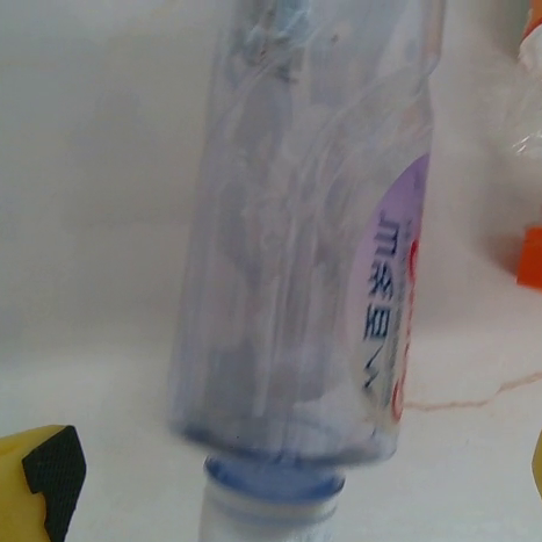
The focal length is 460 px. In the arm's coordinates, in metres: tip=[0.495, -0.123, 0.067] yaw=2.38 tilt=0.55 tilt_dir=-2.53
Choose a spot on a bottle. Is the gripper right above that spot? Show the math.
Bottle: at (290, 353)
Where the gripper would land: (307, 447)
Error right in the picture ≈ -0.004 m
Error up in the picture ≈ 0.020 m
Picture right, in the arm's axes = (cos(yaw), sin(yaw)) = (cos(2.38), sin(2.38)) = (-0.724, 0.690)
Picture up, in the arm's axes = (-sin(yaw), cos(yaw)) = (-0.690, -0.724)
Move = error right × picture right + error up × picture up = -0.004 × (-0.724, 0.690) + 0.020 × (-0.690, -0.724) = (-0.011, -0.017) m
New position = tip + move = (0.495, -0.123) + (-0.011, -0.017) = (0.484, -0.140) m
Distance to move = √((-0.011)² + (-0.017)²) = 0.02025 m
Lined up (within 0.02 m)? 0.02025 ≥ 0.02, so no
